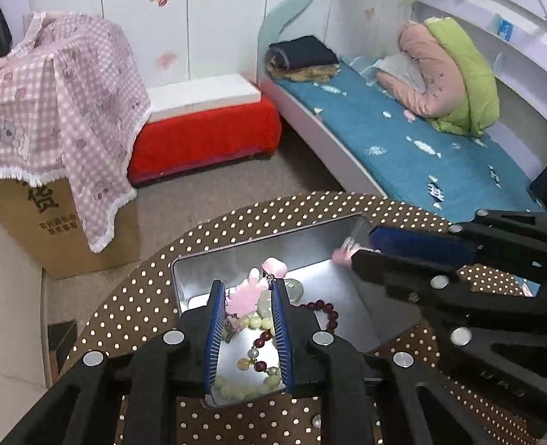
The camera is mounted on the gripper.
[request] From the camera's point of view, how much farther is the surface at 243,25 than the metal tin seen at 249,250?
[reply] By about 36.6 inches.
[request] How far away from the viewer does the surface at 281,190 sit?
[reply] 51.9 inches.
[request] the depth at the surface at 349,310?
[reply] The surface at 349,310 sits about 8.6 inches away.
